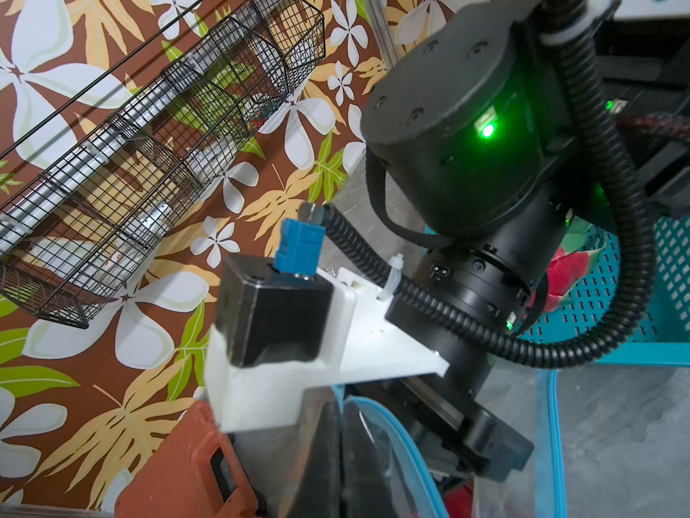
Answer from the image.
[INFO] the point at (265,37) camera distance: 23.1 inches
[INFO] measured depth of the point at (365,487): 2.5 inches
[INFO] the point at (219,45) depth (from camera): 19.8 inches
[INFO] which nearer the point at (674,170) or the point at (140,401): the point at (674,170)
[INFO] the point at (5,461) range from camera: 16.2 inches
[INFO] the point at (219,45) → the point at (674,170) length: 24.0 inches
[INFO] the point at (424,331) to the point at (140,401) dist: 24.3 inches
[INFO] 3D distance between the point at (365,487) and the point at (5,461): 25.7 inches
